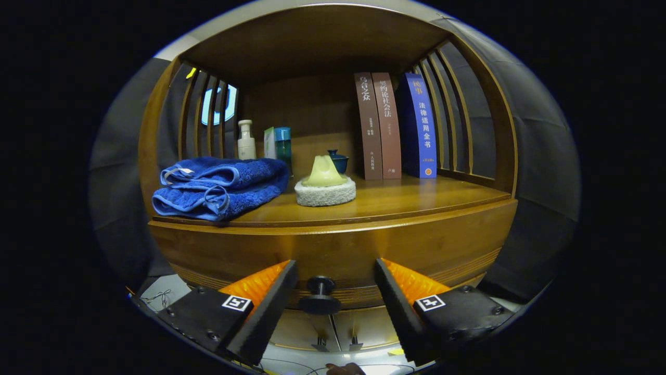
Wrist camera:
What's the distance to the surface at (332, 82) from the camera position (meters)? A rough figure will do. It's about 0.41 meters away.
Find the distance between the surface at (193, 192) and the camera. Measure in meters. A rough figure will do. Roughly 0.14 meters from the viewpoint.
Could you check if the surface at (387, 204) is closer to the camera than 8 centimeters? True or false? false
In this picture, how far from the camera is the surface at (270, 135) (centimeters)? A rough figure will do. 36 centimeters from the camera.
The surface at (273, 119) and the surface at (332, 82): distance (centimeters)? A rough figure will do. roughly 22 centimeters
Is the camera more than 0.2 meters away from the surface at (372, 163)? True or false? true
